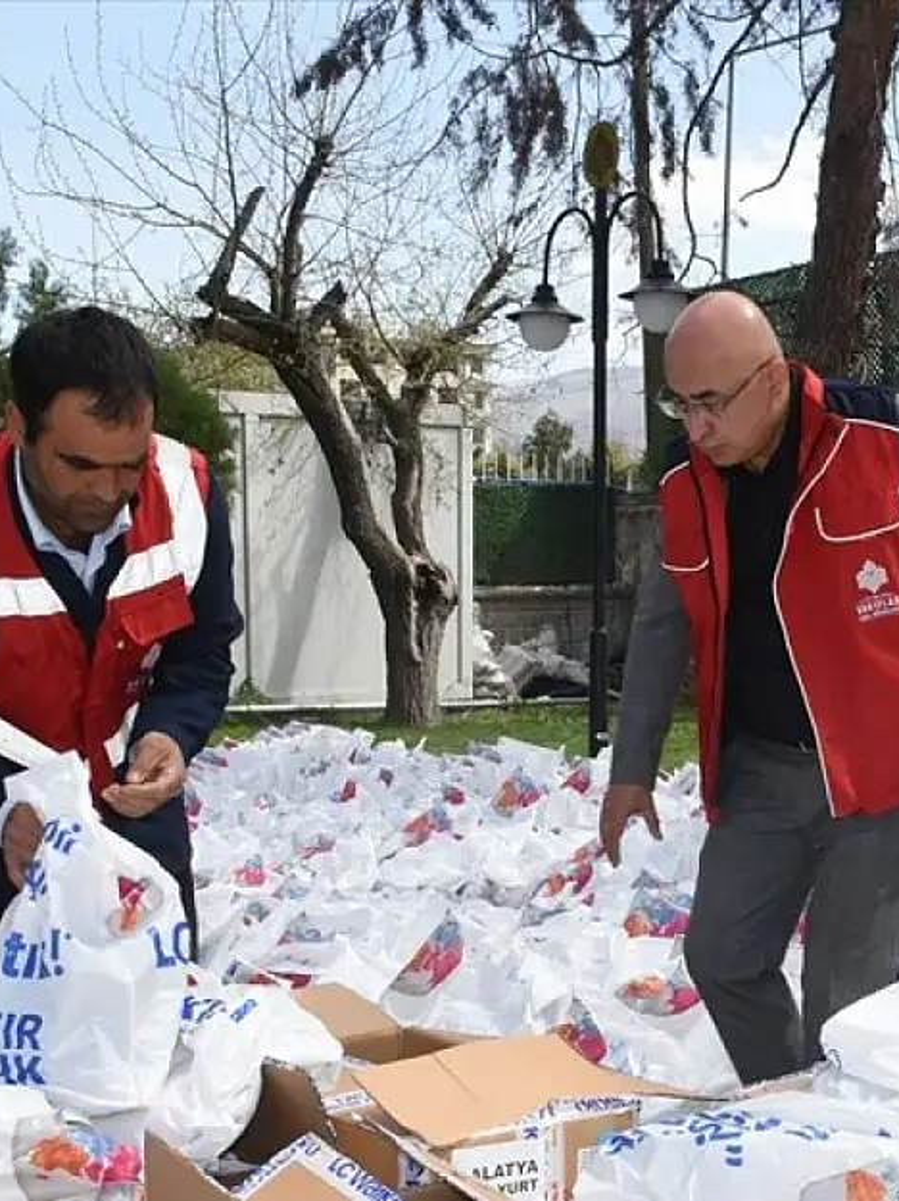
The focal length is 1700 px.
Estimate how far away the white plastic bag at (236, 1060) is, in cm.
248.8
